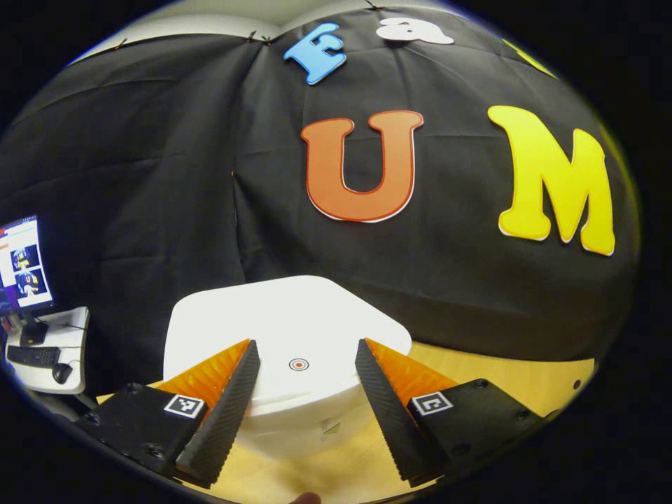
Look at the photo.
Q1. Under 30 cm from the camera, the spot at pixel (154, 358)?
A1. no

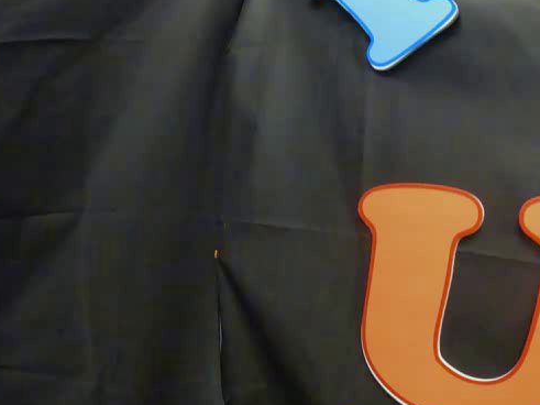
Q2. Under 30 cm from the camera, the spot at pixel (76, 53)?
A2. no

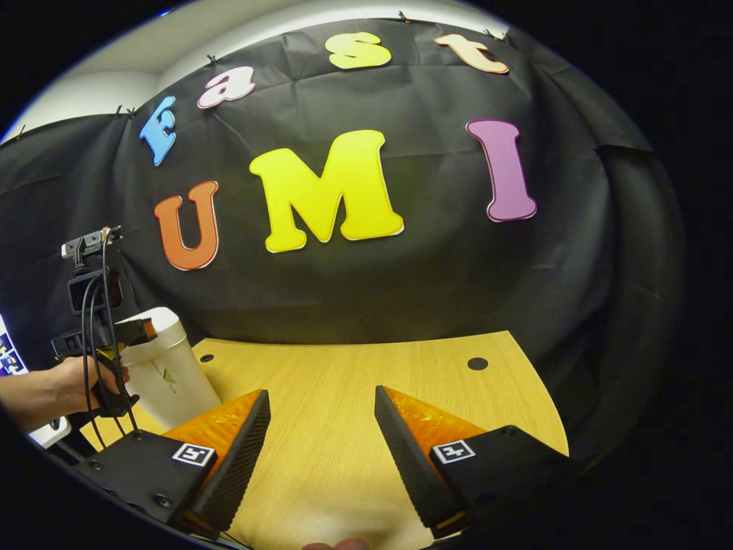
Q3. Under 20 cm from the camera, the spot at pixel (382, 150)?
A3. no

